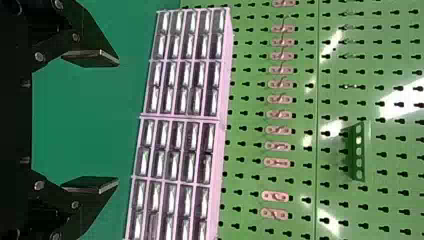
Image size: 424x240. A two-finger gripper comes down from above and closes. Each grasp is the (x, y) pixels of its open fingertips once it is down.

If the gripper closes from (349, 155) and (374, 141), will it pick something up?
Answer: Yes

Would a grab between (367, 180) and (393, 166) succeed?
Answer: No

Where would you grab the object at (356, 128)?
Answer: [[349, 136], [374, 151]]

